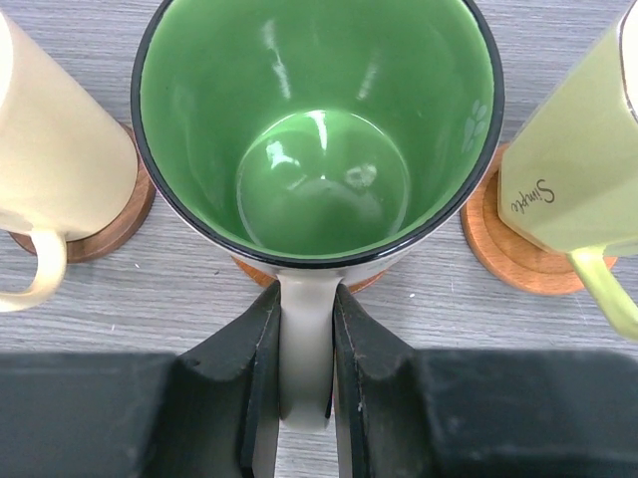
which farther the cream cup seen at [75, 149] or the yellow-green cup seen at [568, 169] - the cream cup
the surface at [393, 67] camera depth - 140 mm
more distant of the surface at [215, 31] / the surface at [631, 348] - the surface at [631, 348]
